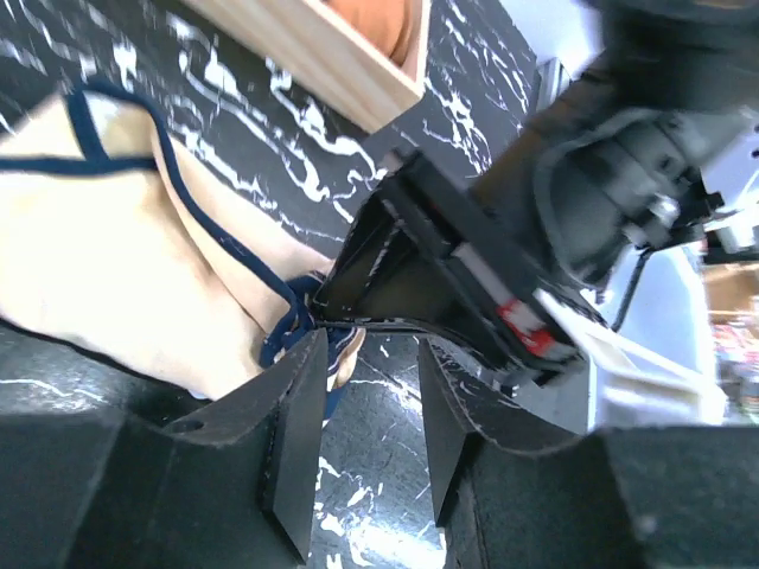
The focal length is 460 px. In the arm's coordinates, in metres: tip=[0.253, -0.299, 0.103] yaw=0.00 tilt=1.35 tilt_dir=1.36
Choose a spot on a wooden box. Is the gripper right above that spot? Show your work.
Wooden box: pixel (301, 34)
Spot straight below the gripper: (243, 387)
Offset right in the picture ≈ -0.007 m, after correcting for the viewing angle (in raw pixels, the point is right of the landing spot)
Offset up in the picture ≈ 0.193 m
Picture right, in the arm's axes = (cos(yaw), sin(yaw)) = (cos(0.00), sin(0.00)) = (1.000, 0.000)
Picture up, in the arm's axes = (-sin(yaw), cos(yaw)) = (0.000, 1.000)
Move = offset right × picture right + offset up × picture up = -0.007 × (1.000, 0.000) + 0.193 × (0.000, 1.000) = (-0.007, 0.193) m
Target = tip + move = (0.253, -0.299) + (-0.007, 0.193) = (0.246, -0.106) m
Distance to move = √((-0.007)² + 0.193²) = 0.193 m
Lined up (within 0.02 m)? 0.193 ≥ 0.02, so no
